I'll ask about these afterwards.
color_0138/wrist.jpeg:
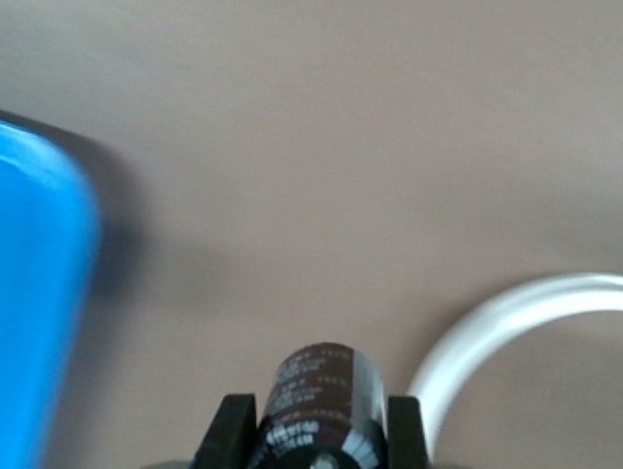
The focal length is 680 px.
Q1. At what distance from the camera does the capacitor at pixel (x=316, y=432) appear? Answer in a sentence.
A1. The estimated depth of the capacitor at pixel (x=316, y=432) from the camera is 13.2 cm.

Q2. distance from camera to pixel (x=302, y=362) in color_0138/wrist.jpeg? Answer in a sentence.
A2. The z-distance from the camera to pixel (x=302, y=362) in color_0138/wrist.jpeg is 15.9 cm.

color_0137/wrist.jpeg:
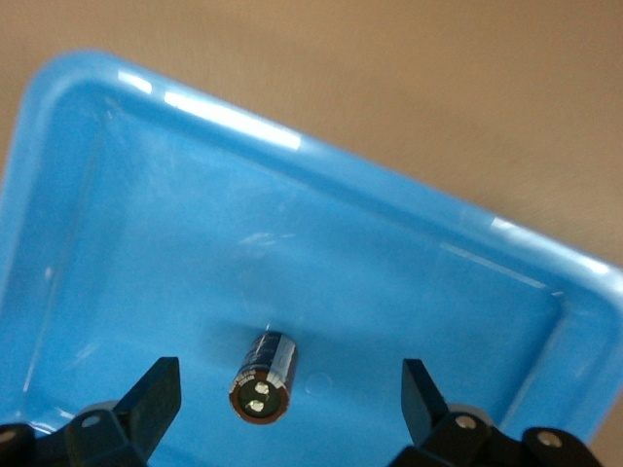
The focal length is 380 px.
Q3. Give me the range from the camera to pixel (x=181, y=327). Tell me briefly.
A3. The depth at pixel (x=181, y=327) is 23.2 cm.

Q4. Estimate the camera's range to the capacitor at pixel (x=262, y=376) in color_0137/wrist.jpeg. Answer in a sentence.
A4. The capacitor at pixel (x=262, y=376) in color_0137/wrist.jpeg sits 18.5 cm from the camera.

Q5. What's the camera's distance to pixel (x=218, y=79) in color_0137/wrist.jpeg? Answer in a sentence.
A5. The distance between the lens and pixel (x=218, y=79) in color_0137/wrist.jpeg is 20.7 cm.

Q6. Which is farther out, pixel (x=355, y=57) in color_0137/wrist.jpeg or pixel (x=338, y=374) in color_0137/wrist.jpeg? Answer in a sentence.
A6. As for pixel (x=355, y=57) in color_0137/wrist.jpeg and pixel (x=338, y=374) in color_0137/wrist.jpeg, the farther away is pixel (x=338, y=374) in color_0137/wrist.jpeg.

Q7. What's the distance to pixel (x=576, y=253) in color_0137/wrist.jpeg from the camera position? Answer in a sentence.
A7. The z-distance from the camera to pixel (x=576, y=253) in color_0137/wrist.jpeg is 18.5 cm.

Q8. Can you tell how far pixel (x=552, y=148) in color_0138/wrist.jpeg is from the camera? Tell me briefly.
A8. The depth of pixel (x=552, y=148) in color_0138/wrist.jpeg is 27.4 cm.

